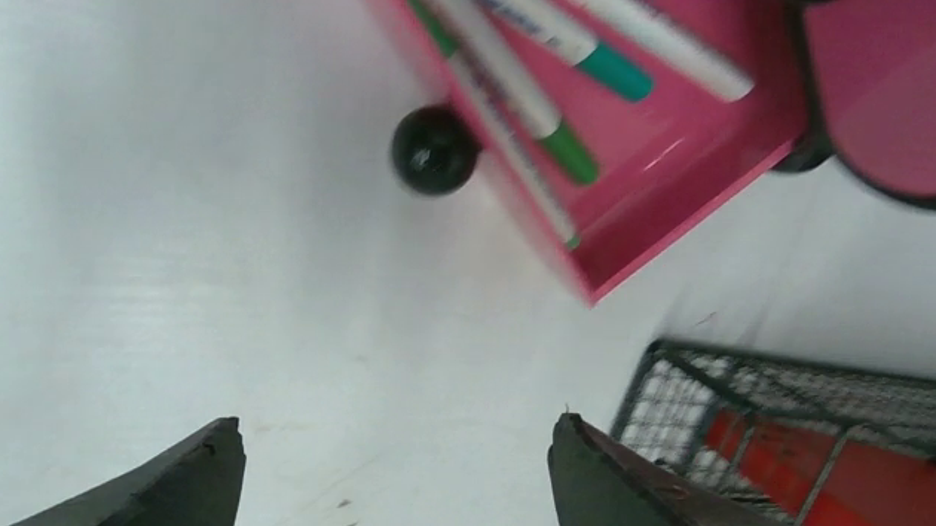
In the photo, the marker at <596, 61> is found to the right of the gripper.
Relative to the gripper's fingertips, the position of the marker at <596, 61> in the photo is higher.
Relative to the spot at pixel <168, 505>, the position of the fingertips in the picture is higher.
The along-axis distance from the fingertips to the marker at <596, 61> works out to 0.141 m.
